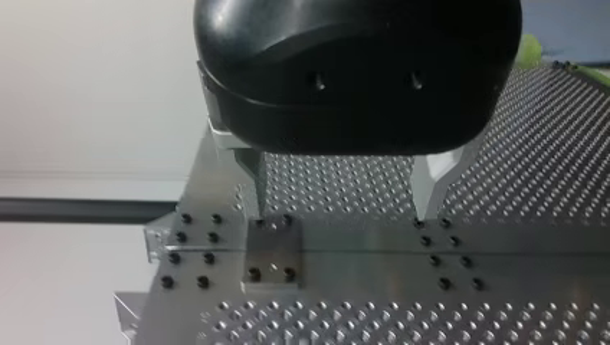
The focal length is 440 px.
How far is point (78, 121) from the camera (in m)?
1.596
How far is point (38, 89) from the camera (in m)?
1.521
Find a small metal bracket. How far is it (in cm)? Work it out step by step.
Pixel: (272, 262)
Endpoints: (246, 253), (299, 253)
Span in the image = 299 - 246 = 53 px
Actual span ≈ 4.9 cm
Distance = focal length · actual span / span in the image = 440 · 4.9 / 53 = 40.7 cm
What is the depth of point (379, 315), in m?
0.357
